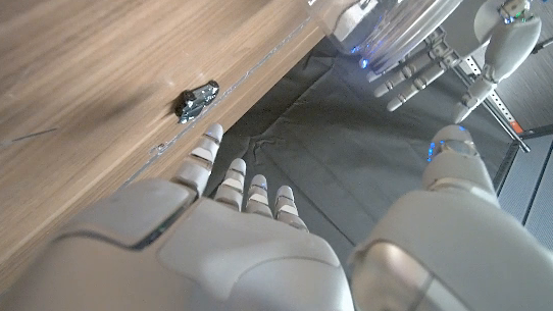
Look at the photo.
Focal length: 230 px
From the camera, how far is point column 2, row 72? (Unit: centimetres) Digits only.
8.5
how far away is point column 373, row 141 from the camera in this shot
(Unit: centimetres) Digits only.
92.6
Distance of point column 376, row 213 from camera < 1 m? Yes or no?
yes
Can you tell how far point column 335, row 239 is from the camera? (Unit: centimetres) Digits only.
78.6
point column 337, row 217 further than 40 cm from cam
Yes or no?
yes
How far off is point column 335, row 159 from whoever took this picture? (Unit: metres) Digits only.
0.858
